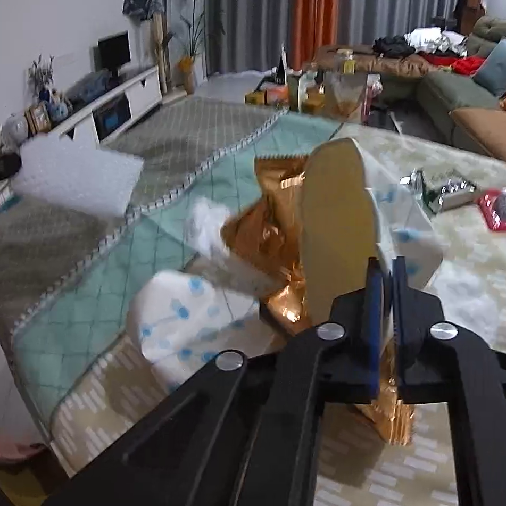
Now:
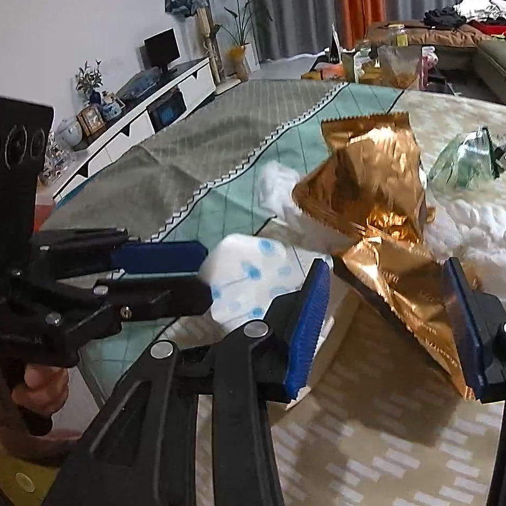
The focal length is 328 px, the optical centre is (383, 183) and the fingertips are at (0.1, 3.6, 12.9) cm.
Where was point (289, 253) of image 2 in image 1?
[217, 293]
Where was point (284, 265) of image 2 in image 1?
[213, 305]
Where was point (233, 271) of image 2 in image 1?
[163, 309]
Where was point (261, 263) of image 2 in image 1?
[190, 302]
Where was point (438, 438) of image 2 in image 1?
[366, 480]
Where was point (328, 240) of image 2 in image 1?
[256, 282]
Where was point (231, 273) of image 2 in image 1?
[161, 310]
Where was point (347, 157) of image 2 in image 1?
[277, 201]
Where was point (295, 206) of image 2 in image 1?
[223, 246]
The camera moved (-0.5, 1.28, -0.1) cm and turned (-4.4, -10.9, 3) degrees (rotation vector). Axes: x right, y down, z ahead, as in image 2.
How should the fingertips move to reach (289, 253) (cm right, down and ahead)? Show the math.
Same point in image 1: (217, 293)
Lens distortion: too large to triangulate
Depth ≈ 17.8 cm
Right of the camera ≈ -5.4 cm
Down from the camera ≈ 4.0 cm
From the fingertips = (right, down, depth) - fingertips = (-5.4, 4.0, 17.8) - (0.1, 3.6, 12.9) = (-5.5, 0.4, 4.9) cm
Is that point where the fingertips would close? no
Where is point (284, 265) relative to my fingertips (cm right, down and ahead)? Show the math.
Same point in image 1: (213, 305)
Lens distortion: too large to triangulate
Depth ≈ 17.1 cm
Right of the camera ≈ -5.5 cm
Down from the camera ≈ 4.5 cm
From the fingertips = (right, down, depth) - fingertips = (-5.5, 4.5, 17.1) - (0.1, 3.6, 12.9) = (-5.6, 0.9, 4.2) cm
Is that point where the fingertips would close? no
